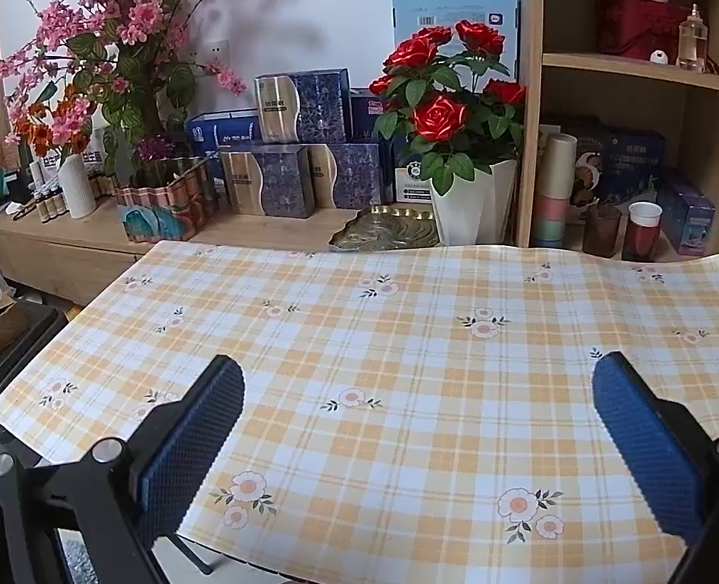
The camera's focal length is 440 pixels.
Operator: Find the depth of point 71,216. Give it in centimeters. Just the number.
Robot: 120.0
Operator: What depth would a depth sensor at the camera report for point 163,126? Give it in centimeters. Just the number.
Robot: 113.6
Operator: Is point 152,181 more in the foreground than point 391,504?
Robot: no
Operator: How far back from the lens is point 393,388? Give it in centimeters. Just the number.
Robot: 52.0
